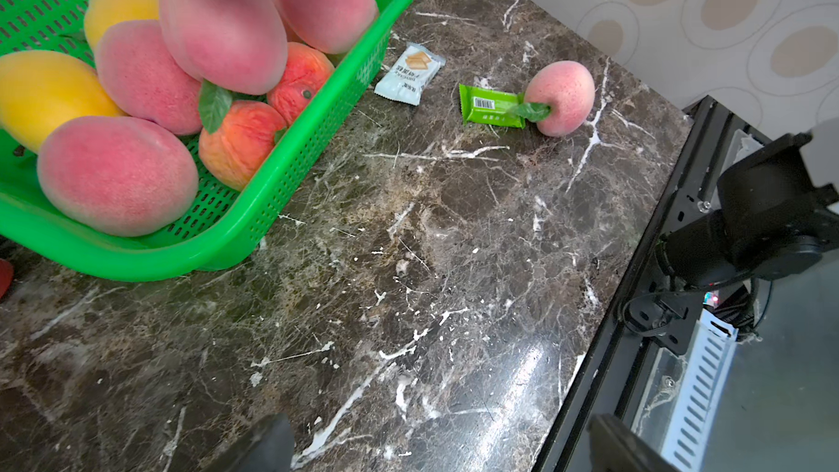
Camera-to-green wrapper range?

~37.2 cm.

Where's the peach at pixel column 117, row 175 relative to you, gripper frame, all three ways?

Left 20.8 cm, up 3.9 cm, forward 13.8 cm.

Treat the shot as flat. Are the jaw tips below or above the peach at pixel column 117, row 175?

Below.

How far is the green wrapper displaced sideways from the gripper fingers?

Right 5.7 cm.

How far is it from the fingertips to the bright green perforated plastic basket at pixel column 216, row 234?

~16.7 cm.

